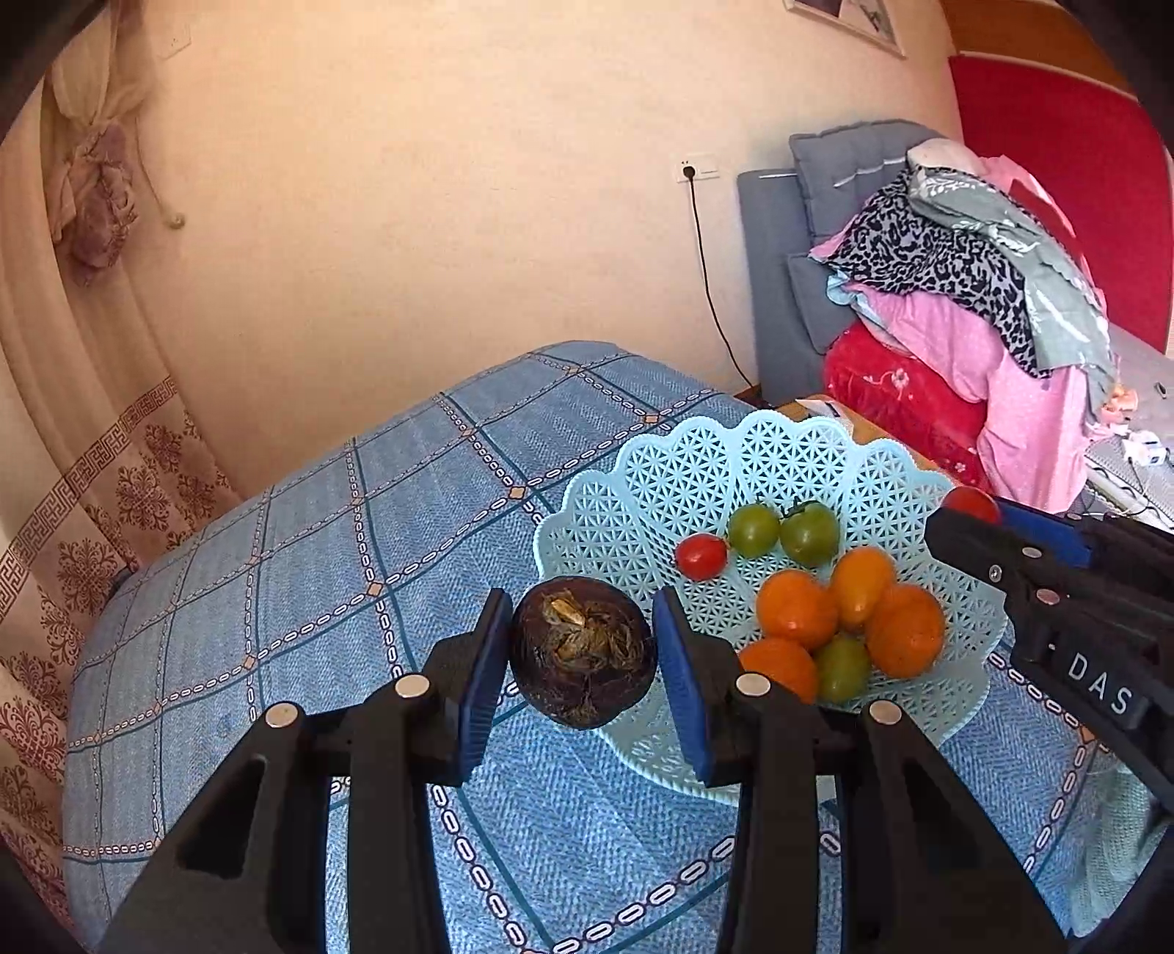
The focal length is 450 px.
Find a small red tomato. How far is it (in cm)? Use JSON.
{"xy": [699, 555], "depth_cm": 22.0}
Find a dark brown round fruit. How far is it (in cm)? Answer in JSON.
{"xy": [582, 660], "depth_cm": 10.1}
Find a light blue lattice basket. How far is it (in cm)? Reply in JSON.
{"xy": [661, 476], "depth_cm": 25.8}
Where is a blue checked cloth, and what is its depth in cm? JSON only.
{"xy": [293, 559], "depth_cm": 33.6}
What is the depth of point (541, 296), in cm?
112.4
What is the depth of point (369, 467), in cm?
43.7
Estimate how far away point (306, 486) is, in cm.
44.3
